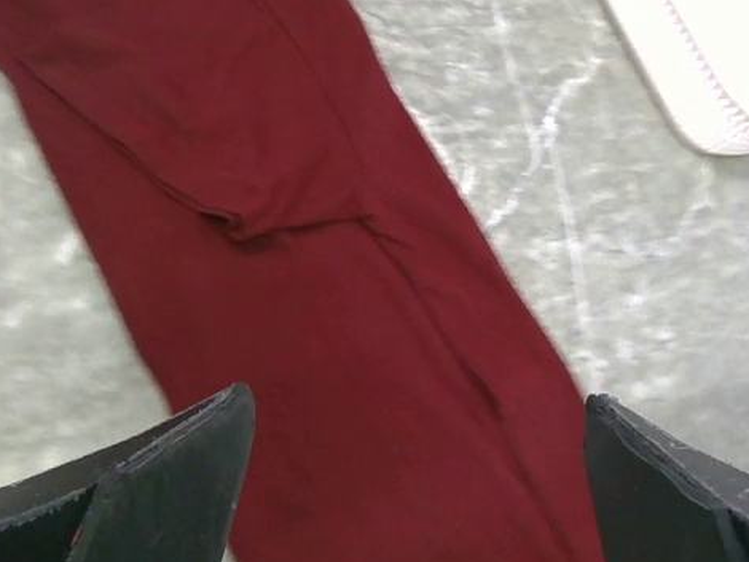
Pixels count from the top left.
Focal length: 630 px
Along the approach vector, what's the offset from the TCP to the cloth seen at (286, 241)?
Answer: 8.5 in
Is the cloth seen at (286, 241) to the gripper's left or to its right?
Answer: left
